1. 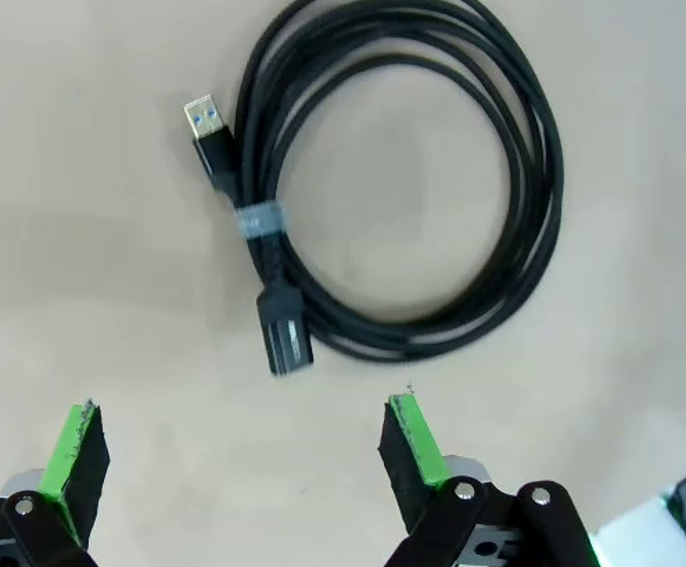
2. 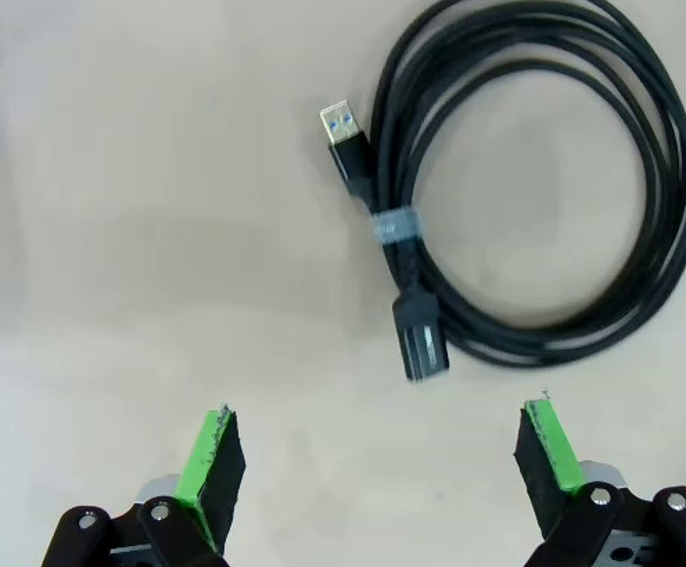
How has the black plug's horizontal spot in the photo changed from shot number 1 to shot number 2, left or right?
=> right
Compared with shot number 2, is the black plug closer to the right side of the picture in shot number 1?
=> no
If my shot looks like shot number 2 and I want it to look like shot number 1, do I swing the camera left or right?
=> right
